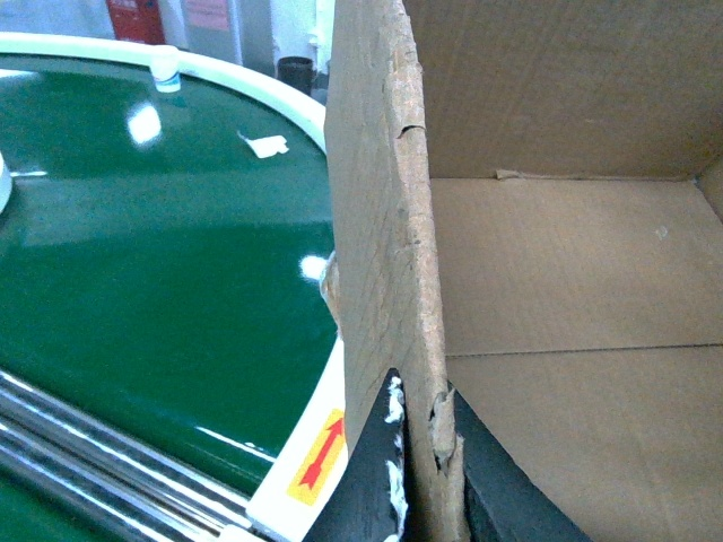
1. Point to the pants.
I can't see the pants here.
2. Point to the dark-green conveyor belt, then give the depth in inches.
(147,261), 24.4 inches
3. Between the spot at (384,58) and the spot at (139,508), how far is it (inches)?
From the spot at (139,508) to the spot at (384,58) it is 17.7 inches.
